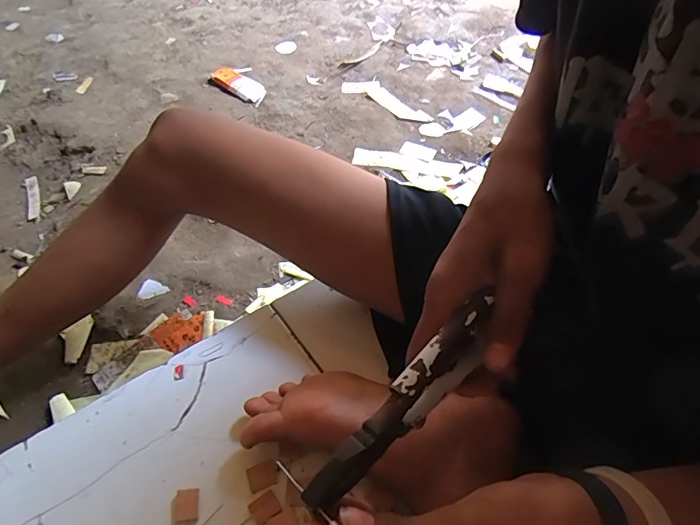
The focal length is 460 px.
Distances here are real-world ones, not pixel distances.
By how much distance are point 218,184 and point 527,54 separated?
0.872m

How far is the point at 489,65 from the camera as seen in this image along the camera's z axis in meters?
1.019

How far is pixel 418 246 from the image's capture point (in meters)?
0.453

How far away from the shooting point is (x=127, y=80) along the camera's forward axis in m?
0.998

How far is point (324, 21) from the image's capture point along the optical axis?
1.141 m

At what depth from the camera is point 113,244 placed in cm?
51.8

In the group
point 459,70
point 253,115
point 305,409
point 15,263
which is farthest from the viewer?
point 459,70

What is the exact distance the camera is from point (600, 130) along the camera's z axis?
11.21 inches

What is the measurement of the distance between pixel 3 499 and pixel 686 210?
1.804 feet

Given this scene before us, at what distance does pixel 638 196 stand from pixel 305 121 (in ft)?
2.422

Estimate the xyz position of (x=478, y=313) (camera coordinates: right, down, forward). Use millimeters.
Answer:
(76, 30, 275)

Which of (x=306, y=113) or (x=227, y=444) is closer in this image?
(x=227, y=444)

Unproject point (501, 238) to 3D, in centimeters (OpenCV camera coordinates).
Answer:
(8.9, -1.4, 27.4)

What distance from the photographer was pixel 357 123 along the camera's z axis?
904 millimetres

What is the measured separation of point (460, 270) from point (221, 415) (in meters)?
0.291

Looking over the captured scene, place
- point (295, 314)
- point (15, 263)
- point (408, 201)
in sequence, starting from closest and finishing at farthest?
point (408, 201)
point (295, 314)
point (15, 263)

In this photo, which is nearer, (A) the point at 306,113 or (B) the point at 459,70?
(A) the point at 306,113

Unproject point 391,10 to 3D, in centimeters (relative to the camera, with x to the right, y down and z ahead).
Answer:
(10.3, -63.1, 115.9)

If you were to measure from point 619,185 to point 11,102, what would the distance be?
1.175 m

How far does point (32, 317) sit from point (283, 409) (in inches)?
12.61

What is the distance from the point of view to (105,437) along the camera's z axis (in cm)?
42.9

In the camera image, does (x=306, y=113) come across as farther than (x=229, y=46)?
No

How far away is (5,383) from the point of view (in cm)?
57.6
